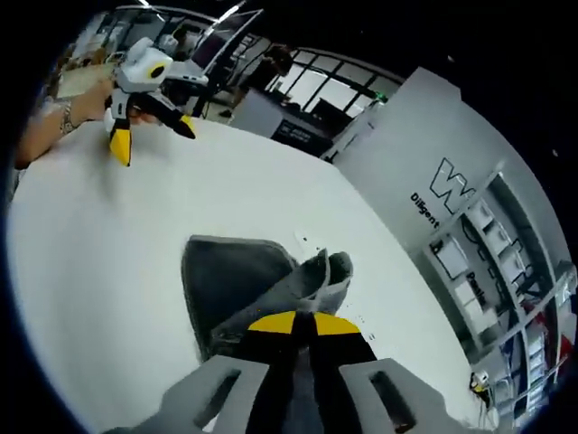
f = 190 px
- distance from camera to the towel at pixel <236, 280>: 0.2 m
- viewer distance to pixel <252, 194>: 0.4 m
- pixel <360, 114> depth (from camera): 2.1 m
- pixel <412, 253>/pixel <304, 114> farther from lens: Pixel <304, 114>
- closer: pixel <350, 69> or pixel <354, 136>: Pixel <354, 136>
